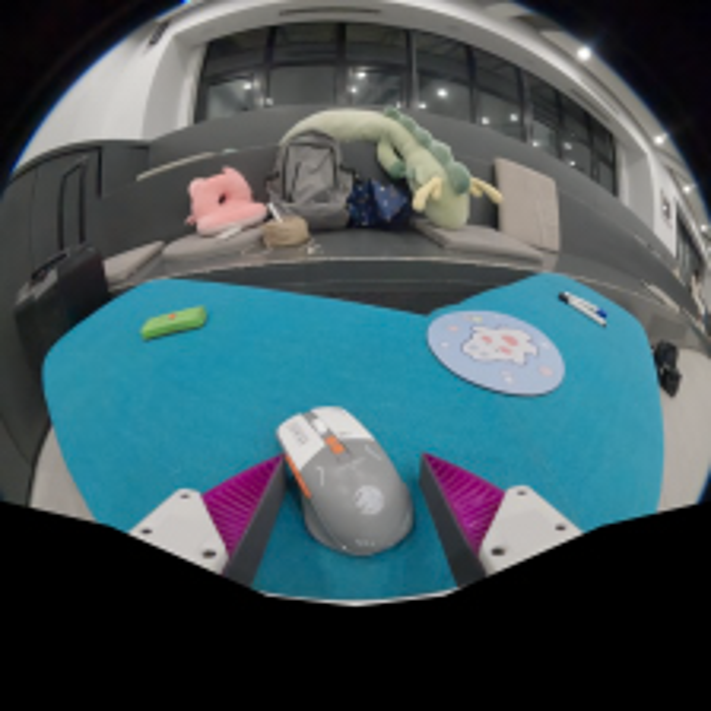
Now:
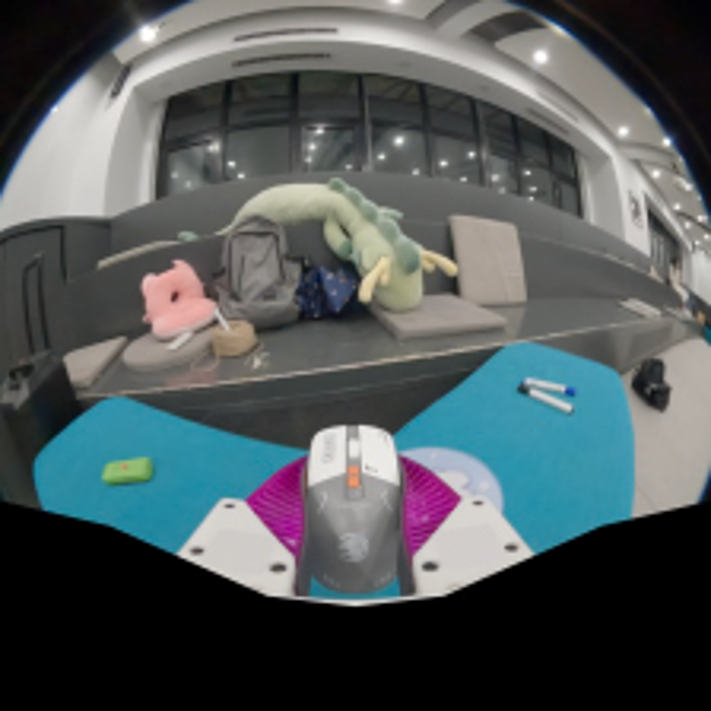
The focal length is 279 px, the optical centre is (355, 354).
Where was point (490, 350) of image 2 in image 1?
[530, 271]
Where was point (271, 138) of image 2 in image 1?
[316, 75]
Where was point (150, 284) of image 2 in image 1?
[198, 186]
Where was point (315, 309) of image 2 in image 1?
[365, 217]
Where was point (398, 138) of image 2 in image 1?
[443, 90]
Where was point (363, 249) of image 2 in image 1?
[417, 166]
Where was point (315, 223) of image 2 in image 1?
[369, 143]
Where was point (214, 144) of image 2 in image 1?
[257, 78]
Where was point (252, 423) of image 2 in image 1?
hidden
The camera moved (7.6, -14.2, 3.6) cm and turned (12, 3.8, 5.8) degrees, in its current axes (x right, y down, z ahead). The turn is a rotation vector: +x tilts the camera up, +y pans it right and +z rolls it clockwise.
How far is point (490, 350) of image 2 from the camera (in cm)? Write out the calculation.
In image 1: (530, 271)
Lens distortion: too large to triangulate
Depth by eye ≈ 78.8 cm
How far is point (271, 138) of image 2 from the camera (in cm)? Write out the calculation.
In image 1: (316, 75)
Lens distortion: too large to triangulate
Depth by eye ≈ 200.3 cm
